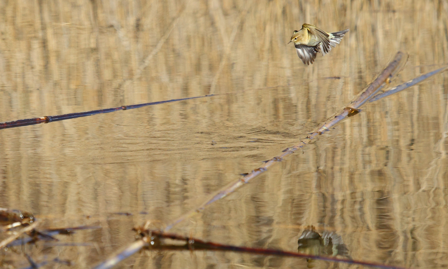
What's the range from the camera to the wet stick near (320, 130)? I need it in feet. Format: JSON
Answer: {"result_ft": 3.9}
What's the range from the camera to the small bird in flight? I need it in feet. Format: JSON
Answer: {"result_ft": 4.1}
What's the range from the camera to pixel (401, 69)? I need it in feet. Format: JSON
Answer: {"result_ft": 4.9}
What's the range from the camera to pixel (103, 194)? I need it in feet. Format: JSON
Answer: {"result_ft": 3.3}
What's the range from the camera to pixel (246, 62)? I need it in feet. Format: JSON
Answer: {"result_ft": 5.3}
